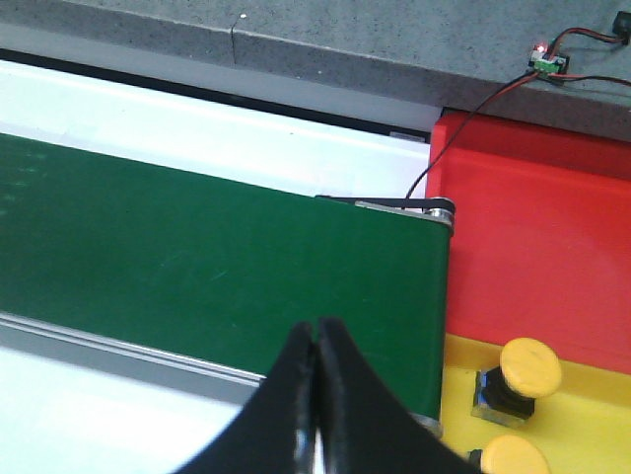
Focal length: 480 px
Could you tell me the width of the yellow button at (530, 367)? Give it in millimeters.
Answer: 38
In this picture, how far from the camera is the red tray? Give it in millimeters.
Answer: 441
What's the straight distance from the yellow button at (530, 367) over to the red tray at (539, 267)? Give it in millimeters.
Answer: 159
